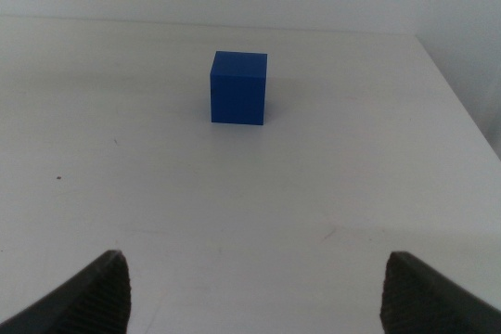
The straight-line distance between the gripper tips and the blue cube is 11 inches.
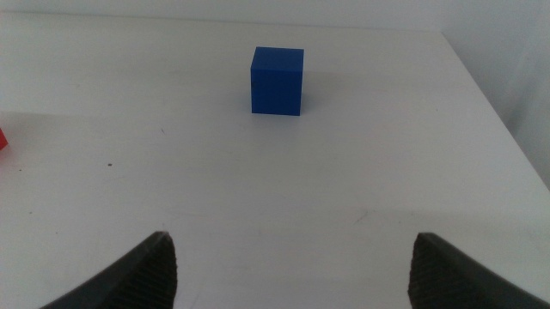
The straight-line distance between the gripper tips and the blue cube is 11 inches.
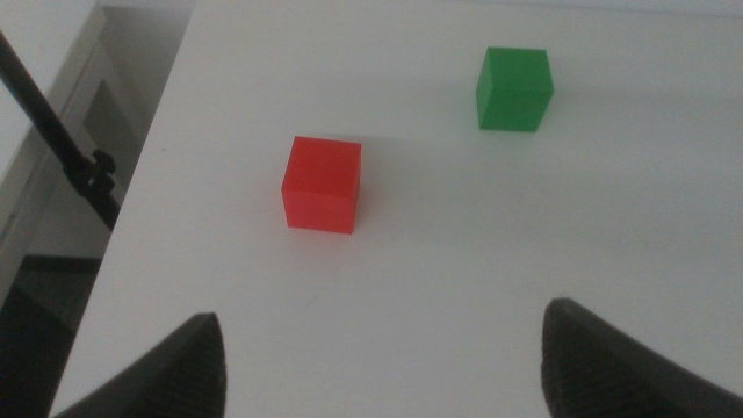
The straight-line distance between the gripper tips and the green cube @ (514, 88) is 14 inches.
